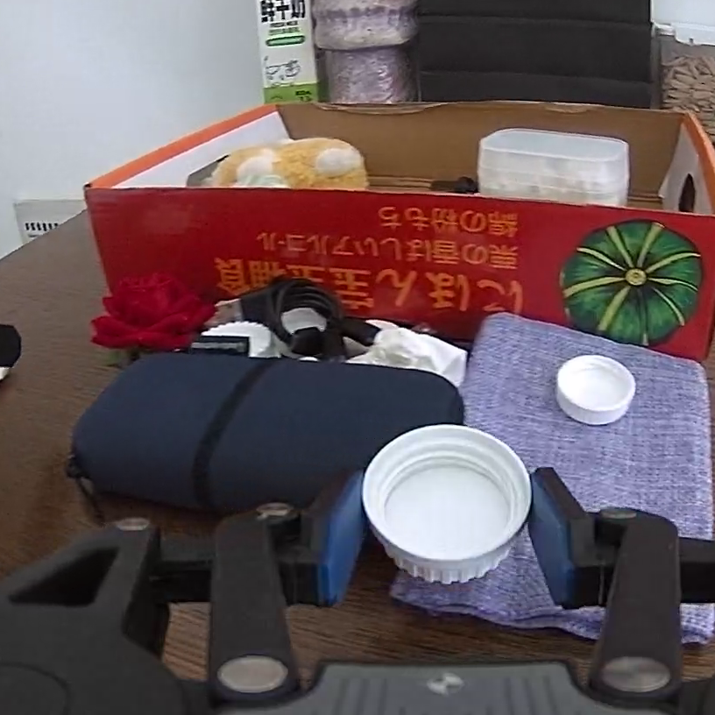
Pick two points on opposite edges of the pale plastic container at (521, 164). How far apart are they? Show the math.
True size ≈ 6.6 cm
Opposite edges: (479, 160), (628, 172)
Size in pixels = √((628 − 479)² + (172 − 160)²) = 149 px
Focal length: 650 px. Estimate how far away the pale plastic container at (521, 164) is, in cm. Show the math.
Depth = focal length × true size / size in pixels = 650 × 6.6 / 149 = 28.8 cm
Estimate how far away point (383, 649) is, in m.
0.16
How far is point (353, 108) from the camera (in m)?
0.49
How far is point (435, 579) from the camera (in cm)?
12.1
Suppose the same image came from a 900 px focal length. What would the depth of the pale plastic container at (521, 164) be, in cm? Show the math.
Depth = focal length × true size / size in pixels = 900 × 6.6 / 149 = 39.9 cm
